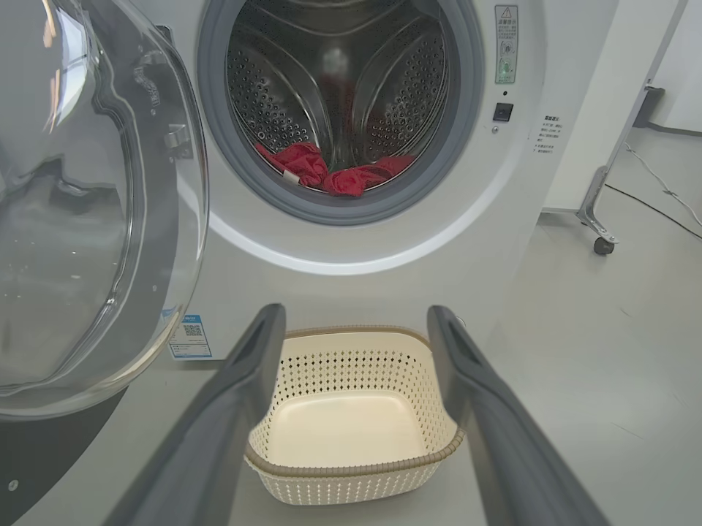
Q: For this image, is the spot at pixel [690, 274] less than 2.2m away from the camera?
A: yes
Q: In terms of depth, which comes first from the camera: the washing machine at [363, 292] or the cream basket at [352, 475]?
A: cream basket
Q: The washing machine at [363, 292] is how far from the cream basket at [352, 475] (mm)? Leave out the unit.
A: 266
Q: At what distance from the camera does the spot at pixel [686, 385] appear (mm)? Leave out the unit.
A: 677
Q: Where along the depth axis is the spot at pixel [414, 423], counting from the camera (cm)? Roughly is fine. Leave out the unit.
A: 57
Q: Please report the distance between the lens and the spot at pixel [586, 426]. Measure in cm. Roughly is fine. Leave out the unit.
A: 59
